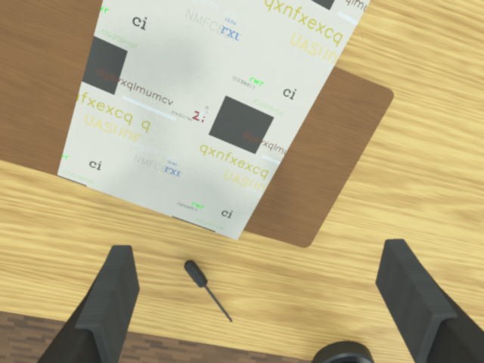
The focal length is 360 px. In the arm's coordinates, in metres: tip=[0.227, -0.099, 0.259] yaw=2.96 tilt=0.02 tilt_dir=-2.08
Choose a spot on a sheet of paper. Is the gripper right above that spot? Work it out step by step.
Sheet of paper: pixel (200, 100)
Spot straight below the gripper: (239, 108)
Offset right in the image ≈ -0.038 m
Offset up in the image ≈ 0.008 m
Image right, in the arm's axes = (cos(yaw), sin(yaw)) = (cos(2.96), sin(2.96)) = (-0.984, 0.181)
Image up, in the arm's axes = (-sin(yaw), cos(yaw)) = (-0.181, -0.984)
Move = offset right × image right + offset up × image up = -0.038 × (-0.984, 0.181) + 0.008 × (-0.181, -0.984) = (0.036, -0.015) m
Goal = tip + move = (0.227, -0.099) + (0.036, -0.015) = (0.263, -0.114) m
Length of the move = √(0.036² + (-0.015)²) = 0.039 m
Lined up (within 0.02 m)? 0.039 ≥ 0.02, so no
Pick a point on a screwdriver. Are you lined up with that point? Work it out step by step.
Screwdriver: pixel (201, 280)
Spot straight below the gripper: (239, 108)
Offset right in the image ≈ -0.049 m
Offset up in the image ≈ -0.210 m
Image right, in the arm's axes = (cos(yaw), sin(yaw)) = (cos(2.96), sin(2.96)) = (-0.984, 0.181)
Image up, in the arm's axes = (-sin(yaw), cos(yaw)) = (-0.181, -0.984)
Move = offset right × image right + offset up × image up = -0.049 × (-0.984, 0.181) + (-0.210) × (-0.181, -0.984) = (0.086, 0.198) m
Goal = tip + move = (0.227, -0.099) + (0.086, 0.198) = (0.313, 0.099) m
Length of the move = √(0.086² + 0.198²) = 0.216 m
Lined up (within 0.02 m)? 0.216 ≥ 0.02, so no
